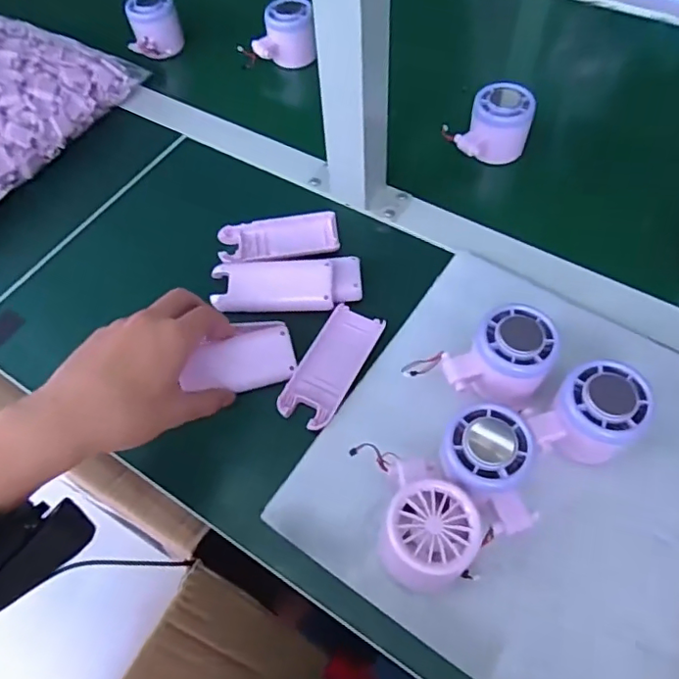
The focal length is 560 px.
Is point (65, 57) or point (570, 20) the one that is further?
point (570, 20)

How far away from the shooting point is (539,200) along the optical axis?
93.5cm

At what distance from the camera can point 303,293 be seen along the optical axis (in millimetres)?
450

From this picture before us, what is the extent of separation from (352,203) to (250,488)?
0.907 feet

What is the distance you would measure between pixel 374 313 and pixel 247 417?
13.1 centimetres

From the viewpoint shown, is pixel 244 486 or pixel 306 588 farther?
pixel 244 486

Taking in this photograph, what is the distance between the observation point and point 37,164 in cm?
56.3

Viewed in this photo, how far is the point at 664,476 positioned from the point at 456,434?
0.158 m

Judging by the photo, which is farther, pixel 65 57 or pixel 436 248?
pixel 65 57

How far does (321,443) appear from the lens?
39.6 cm

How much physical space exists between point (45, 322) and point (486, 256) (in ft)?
1.307

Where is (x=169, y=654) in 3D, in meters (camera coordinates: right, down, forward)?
(-0.133, 0.246, 0.435)

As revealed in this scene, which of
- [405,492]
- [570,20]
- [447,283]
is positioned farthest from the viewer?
[570,20]

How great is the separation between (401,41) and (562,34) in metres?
0.241

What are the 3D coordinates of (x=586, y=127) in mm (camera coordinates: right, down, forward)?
(375, -322, 844)

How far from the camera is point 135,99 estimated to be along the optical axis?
0.626 meters

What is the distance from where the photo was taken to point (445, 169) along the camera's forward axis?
3.171 ft

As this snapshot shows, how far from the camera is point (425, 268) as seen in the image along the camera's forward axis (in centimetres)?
47.3

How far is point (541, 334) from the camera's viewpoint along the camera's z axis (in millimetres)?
372

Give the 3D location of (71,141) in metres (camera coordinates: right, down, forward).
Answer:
(-0.285, -0.210, 0.589)

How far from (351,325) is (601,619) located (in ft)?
0.844

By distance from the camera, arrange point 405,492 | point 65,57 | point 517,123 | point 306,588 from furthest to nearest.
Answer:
point 65,57, point 517,123, point 306,588, point 405,492

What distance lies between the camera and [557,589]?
1.136 ft
